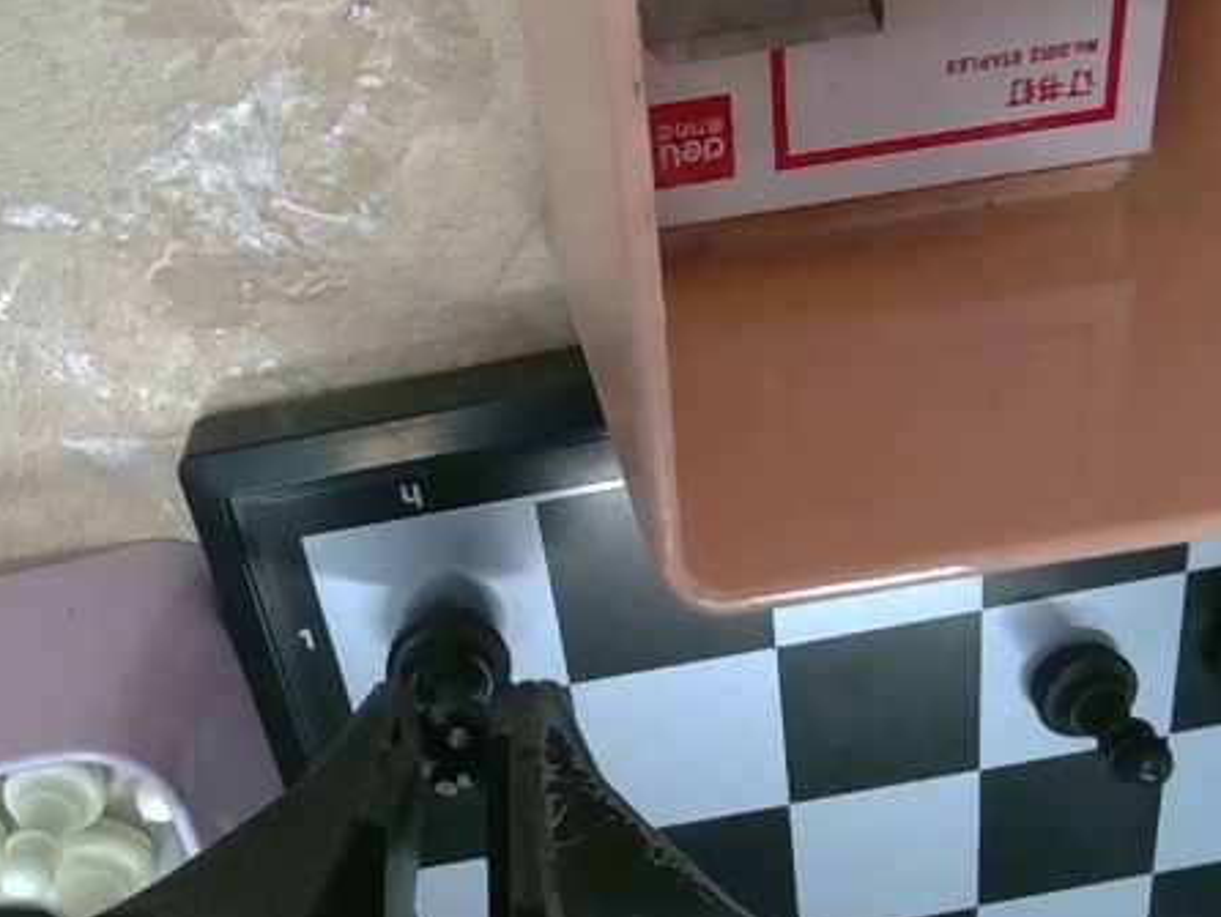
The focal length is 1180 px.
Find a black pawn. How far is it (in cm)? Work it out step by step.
Location: (1082, 677)
Edge pixels: (1065, 646), (1126, 781)
Size in pixels = √((1126 - 1065)² + (781 - 646)²) = 148 px
True size ≈ 2.2 cm
Depth = focal length × true size / size in pixels = 1180 × 2.2 / 148 = 17.5 cm
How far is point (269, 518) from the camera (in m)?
0.16
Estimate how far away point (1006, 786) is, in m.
0.19
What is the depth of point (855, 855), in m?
0.20
